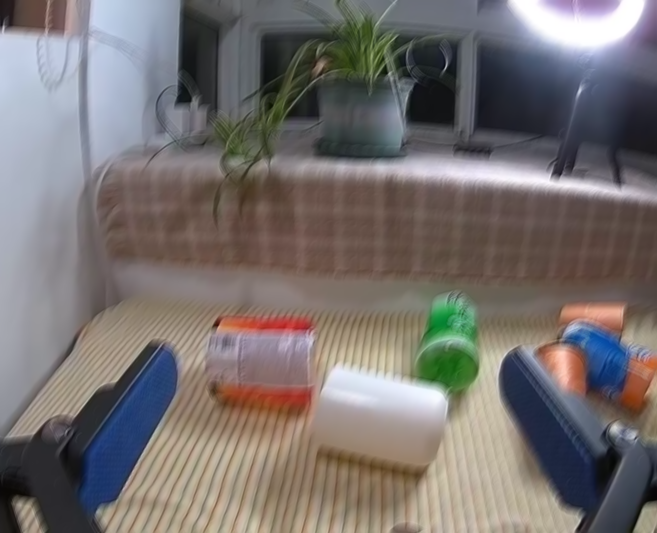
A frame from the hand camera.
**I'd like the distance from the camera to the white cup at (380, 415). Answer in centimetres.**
26.8

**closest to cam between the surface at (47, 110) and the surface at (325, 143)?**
surface at (47, 110)

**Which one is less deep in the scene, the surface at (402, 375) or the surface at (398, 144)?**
surface at (402, 375)

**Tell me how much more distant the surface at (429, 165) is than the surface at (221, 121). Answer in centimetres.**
6.6

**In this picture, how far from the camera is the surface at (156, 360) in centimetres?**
9.4

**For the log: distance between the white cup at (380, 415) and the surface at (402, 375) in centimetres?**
14.1

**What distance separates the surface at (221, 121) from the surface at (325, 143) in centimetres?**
17.2

